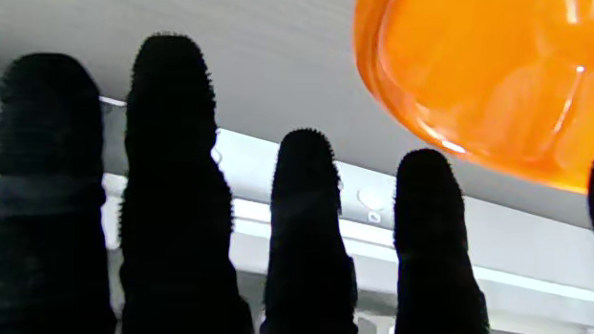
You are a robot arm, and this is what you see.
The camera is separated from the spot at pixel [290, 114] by 0.318 meters.
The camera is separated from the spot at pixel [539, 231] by 0.505 meters.
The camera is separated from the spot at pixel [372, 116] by 0.301 meters.
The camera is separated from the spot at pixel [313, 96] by 0.281 meters.
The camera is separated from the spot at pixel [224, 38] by 0.224 meters.
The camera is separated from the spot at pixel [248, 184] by 0.382 meters.
